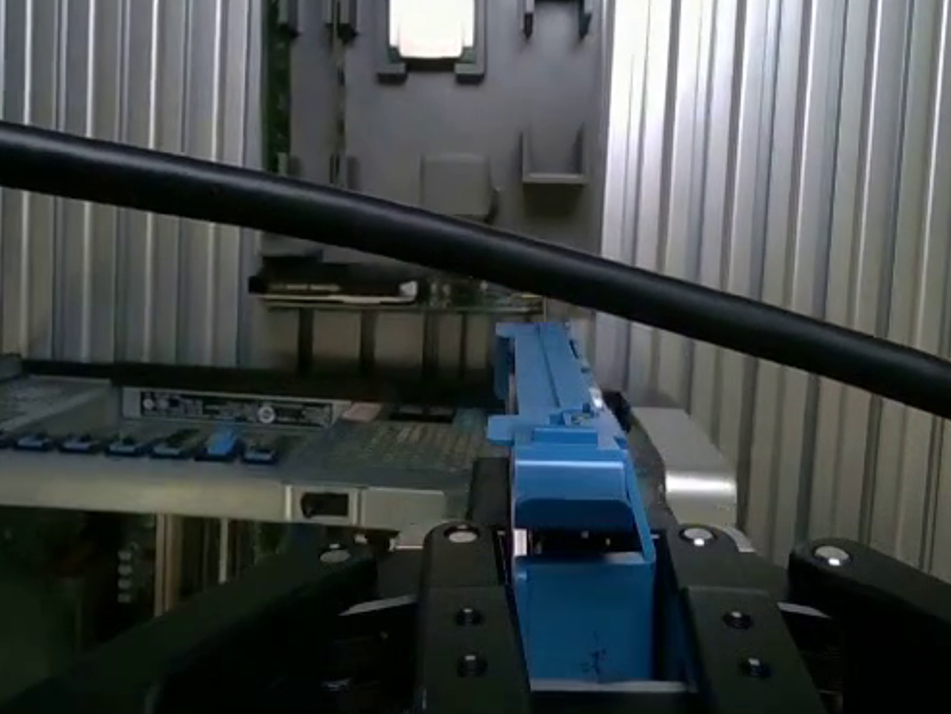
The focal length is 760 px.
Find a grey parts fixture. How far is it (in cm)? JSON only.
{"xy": [434, 105], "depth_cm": 45.9}
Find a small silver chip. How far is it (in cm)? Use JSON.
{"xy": [431, 20], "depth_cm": 44.3}
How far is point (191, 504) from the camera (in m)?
0.309
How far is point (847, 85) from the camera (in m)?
0.460
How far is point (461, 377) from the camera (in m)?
0.474
